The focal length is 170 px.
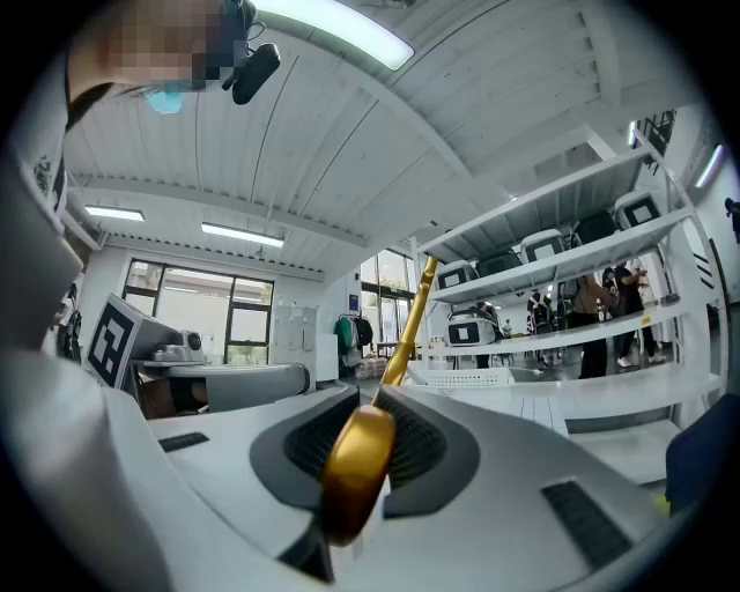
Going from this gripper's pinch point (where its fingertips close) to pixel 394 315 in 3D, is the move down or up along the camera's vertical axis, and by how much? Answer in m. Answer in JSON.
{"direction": "down", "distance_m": 0.536}

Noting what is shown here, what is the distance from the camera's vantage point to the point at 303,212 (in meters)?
2.123

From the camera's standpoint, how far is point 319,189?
178.8 centimetres

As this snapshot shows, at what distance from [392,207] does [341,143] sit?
3.469 feet

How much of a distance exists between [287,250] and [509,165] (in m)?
3.473

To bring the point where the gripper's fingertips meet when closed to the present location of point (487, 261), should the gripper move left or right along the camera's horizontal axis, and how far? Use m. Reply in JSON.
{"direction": "right", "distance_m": 0.809}

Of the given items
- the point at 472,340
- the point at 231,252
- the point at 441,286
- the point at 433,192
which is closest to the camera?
the point at 472,340

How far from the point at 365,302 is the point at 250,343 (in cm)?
297.7

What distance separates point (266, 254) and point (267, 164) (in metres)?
2.083

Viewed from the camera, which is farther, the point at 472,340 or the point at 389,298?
the point at 389,298

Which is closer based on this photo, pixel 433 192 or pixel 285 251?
pixel 433 192

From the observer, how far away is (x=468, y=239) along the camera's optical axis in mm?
1263

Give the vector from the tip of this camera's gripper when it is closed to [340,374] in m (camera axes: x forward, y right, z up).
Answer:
(3.606, -0.646, -1.711)

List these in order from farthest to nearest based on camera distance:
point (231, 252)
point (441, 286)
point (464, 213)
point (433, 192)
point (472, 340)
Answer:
1. point (464, 213)
2. point (231, 252)
3. point (433, 192)
4. point (441, 286)
5. point (472, 340)

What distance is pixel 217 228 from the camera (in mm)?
1720

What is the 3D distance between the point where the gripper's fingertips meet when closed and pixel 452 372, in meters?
0.643

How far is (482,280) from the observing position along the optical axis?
0.951m

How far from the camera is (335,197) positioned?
193.3cm

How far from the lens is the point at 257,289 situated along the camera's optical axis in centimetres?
344.5

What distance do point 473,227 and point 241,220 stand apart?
9.304 ft

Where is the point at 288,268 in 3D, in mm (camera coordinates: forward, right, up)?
(3606, -1775, 591)

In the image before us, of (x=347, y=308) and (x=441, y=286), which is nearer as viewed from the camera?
(x=441, y=286)

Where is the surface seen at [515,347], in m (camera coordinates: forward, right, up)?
(0.741, 0.762, -0.271)

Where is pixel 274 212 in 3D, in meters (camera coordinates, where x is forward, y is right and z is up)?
(1.981, -1.231, 1.086)

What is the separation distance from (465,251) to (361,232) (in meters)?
1.701

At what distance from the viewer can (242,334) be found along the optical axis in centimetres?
309.3

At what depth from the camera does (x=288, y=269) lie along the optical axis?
360.3 centimetres
